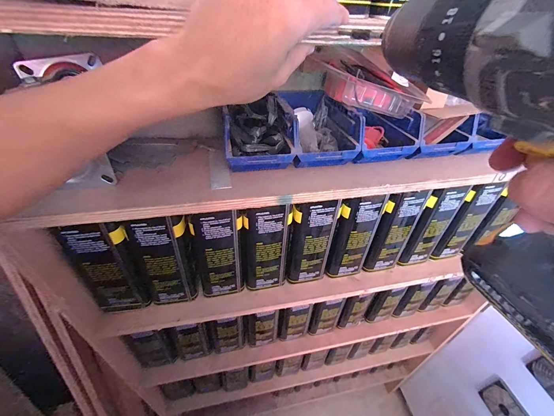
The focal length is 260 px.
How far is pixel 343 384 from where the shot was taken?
118.0 centimetres

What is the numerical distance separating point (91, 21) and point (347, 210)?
0.41 meters

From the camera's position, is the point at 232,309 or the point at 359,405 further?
the point at 359,405

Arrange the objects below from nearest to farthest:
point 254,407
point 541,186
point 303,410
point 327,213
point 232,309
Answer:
1. point 541,186
2. point 327,213
3. point 232,309
4. point 254,407
5. point 303,410

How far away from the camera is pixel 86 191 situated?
1.121ft

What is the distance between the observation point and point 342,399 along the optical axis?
1320 mm

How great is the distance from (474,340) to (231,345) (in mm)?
866

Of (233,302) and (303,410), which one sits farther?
(303,410)

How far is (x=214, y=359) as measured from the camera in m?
0.71

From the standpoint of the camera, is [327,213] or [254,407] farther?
[254,407]

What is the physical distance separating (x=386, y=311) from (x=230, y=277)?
1.716 ft

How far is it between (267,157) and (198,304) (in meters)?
0.35

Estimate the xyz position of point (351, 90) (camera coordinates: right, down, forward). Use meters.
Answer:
(0.108, -0.171, 0.375)

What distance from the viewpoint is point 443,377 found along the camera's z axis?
1044 millimetres

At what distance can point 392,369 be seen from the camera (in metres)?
1.22

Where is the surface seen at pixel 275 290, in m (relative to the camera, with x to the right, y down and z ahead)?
(-0.003, 0.183, 0.569)

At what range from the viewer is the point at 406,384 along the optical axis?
1246 mm

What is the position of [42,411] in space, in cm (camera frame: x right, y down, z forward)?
(-64.8, 55.9, 70.7)

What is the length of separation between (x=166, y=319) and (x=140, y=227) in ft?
0.74

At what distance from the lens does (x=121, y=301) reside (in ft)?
1.60

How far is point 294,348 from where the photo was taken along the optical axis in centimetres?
73.4

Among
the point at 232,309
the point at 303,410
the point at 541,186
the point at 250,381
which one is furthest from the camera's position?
the point at 303,410

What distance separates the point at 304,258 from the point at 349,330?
42.1 cm
